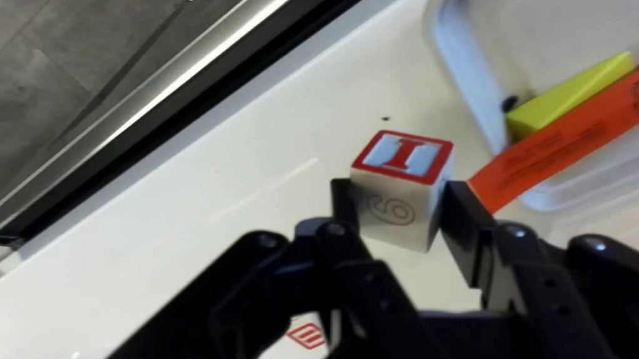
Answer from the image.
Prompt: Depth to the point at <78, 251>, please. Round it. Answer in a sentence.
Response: I'd say 37 centimetres.

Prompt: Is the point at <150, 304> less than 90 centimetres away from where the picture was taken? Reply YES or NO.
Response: YES

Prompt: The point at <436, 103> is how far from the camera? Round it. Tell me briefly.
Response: 28 centimetres.

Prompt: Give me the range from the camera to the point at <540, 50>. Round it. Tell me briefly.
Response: Around 23 centimetres.

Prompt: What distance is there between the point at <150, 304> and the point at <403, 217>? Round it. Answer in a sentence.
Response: That's roughly 32 centimetres.

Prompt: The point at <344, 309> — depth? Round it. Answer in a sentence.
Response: Its depth is about 9 centimetres.

